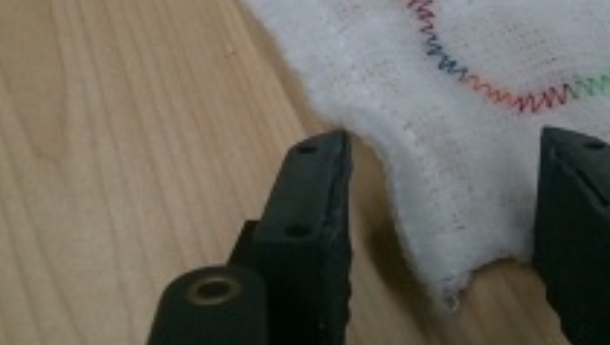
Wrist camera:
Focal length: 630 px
**Question:** Compute the depth of point <152, 160> in camera coordinates.
1. 5 inches
2. 2 inches
**Answer:** 1

**Question:** what depth is point <10, 311> at
1. 7 inches
2. 5 inches
3. 2 inches
4. 3 inches
**Answer:** 2

**Question:** How much distance separates the camera from point <21, 340>?
1. 5 inches
2. 27 inches
3. 8 inches
4. 15 inches
**Answer:** 1

**Question:** What's the range from the camera to point <219, 111>?
1. 5 inches
2. 2 inches
**Answer:** 1

**Question:** Calculate the distance from point <24, 73> to point <10, 311>.
1. 2 inches
2. 1 inch
**Answer:** 1

**Question:** Quick one: depth of point <88, 152>?
1. 5 inches
2. 9 inches
**Answer:** 1

**Question:** Between point <21, 340> and point <219, 111>, what's the distance?
1. 1 inch
2. 2 inches
**Answer:** 2

